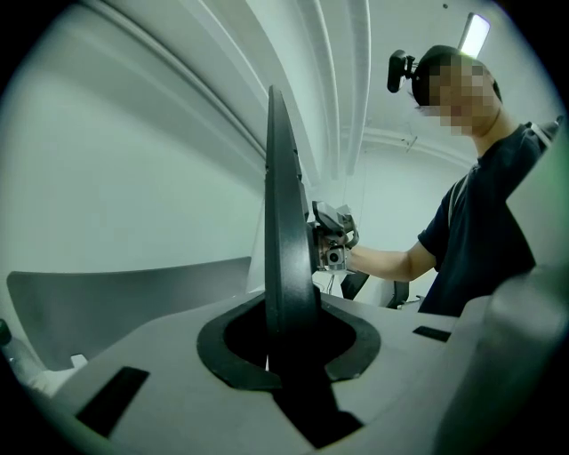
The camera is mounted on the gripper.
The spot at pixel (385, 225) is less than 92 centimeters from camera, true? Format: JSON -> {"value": false}
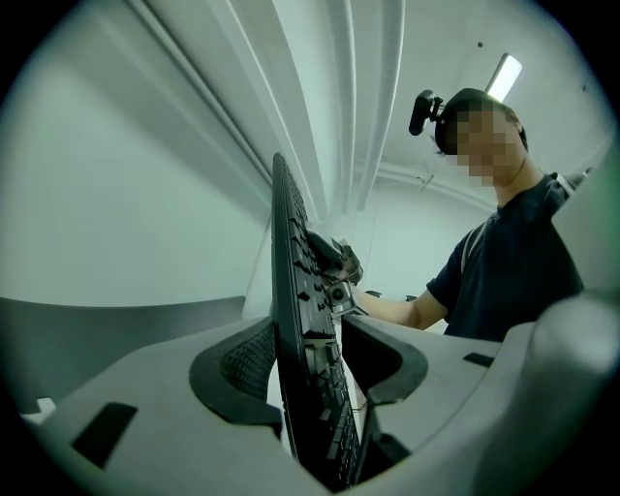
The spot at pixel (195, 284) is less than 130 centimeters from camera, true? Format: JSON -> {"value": true}
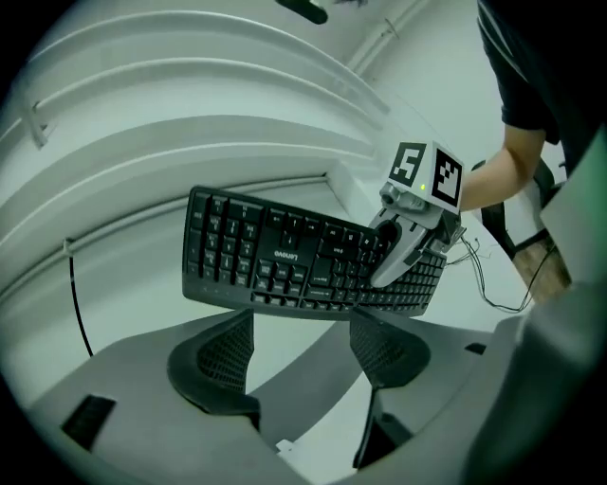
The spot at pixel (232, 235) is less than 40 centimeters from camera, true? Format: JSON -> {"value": true}
